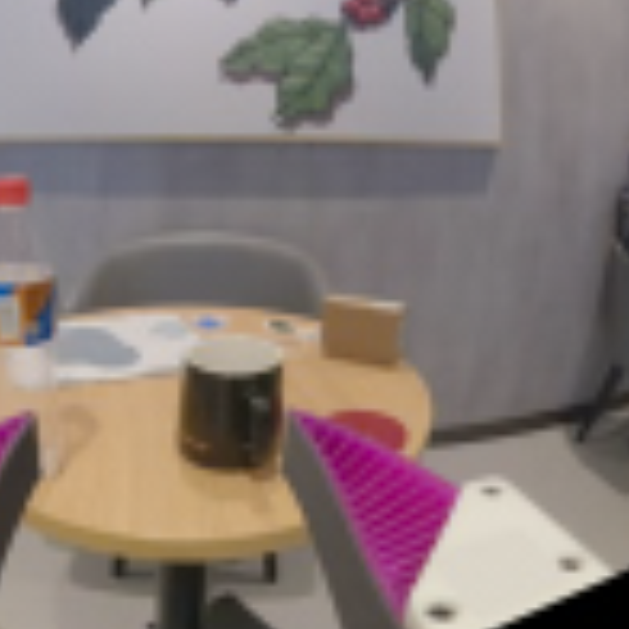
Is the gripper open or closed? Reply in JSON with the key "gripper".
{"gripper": "open"}
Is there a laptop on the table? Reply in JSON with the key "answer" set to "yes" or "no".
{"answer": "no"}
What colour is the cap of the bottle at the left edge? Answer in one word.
Red
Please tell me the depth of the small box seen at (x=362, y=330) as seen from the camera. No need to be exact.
0.7 meters
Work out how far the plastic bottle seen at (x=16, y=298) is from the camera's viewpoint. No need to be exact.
0.4 meters
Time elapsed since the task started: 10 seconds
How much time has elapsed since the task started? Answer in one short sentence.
10 seconds have elapsed since the task started.
